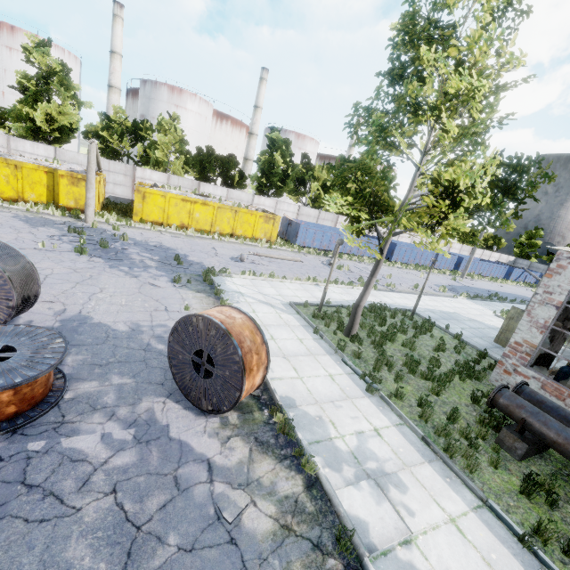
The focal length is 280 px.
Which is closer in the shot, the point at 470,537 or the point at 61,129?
the point at 470,537

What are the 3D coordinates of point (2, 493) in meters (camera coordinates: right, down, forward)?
(-3.79, 2.80, 3.82)

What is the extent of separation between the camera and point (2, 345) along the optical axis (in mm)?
5172

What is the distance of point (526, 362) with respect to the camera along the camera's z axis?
9500mm

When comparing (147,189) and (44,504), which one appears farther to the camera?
(147,189)

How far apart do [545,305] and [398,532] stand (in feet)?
28.6

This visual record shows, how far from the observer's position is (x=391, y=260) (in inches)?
1329

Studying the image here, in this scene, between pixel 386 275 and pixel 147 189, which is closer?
pixel 147 189

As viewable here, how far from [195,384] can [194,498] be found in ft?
6.68

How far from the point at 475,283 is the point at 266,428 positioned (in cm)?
3670

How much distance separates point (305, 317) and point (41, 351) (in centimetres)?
832

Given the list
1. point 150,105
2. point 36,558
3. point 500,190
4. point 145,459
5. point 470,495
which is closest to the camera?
point 36,558

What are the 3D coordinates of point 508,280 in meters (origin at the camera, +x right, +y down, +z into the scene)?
(35.74, -0.78, 45.47)

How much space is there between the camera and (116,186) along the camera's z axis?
26.0 m

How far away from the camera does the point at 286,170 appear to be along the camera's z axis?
34.5 metres

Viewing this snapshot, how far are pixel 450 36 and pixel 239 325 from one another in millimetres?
10744

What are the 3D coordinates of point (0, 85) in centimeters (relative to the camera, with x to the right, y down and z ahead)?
(-4081, -2855, 4088)

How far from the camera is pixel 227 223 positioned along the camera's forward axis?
2408 centimetres

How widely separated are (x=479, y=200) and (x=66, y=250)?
15.7 meters

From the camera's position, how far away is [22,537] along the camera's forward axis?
11.3 feet

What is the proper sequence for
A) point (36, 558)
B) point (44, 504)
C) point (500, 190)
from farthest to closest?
point (500, 190), point (44, 504), point (36, 558)

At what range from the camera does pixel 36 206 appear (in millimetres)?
18719

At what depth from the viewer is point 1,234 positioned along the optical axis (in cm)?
1256
